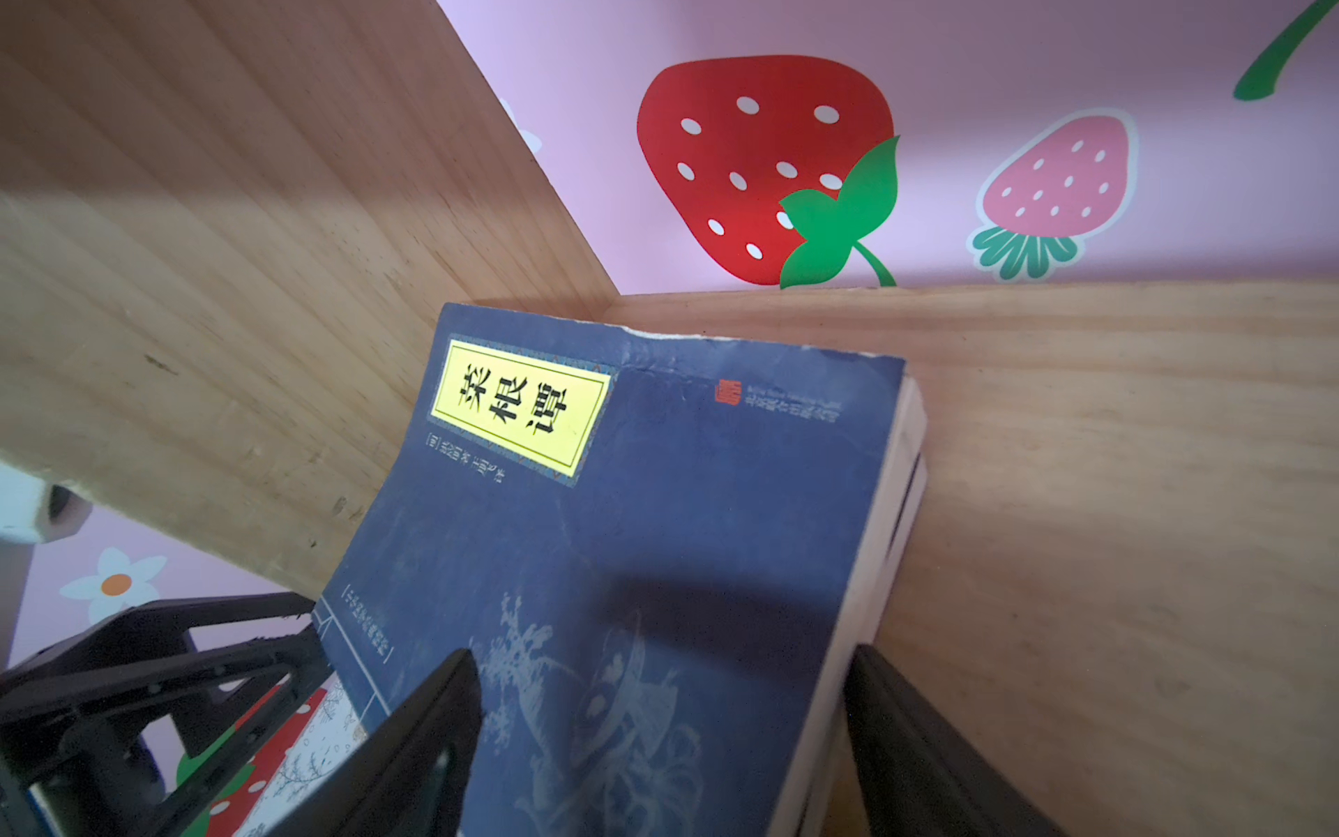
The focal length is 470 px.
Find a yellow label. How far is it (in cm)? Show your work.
Position in the image: (527, 402)
Endpoints: (506, 449), (531, 357)
Size in pixels = √((531 − 506)² + (449 − 357)²) = 95 px
Real size ≈ 3.1 cm
Depth = focal length × real size ÷ size in pixels = 470 × 3.1 ÷ 95 = 15.3 cm
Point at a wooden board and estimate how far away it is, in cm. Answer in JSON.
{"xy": [1113, 614], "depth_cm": 9.7}
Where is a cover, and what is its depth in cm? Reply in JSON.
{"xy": [611, 527], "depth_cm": 12.1}
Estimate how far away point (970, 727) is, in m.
0.097
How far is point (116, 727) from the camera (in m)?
0.159
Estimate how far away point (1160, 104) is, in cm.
22.2
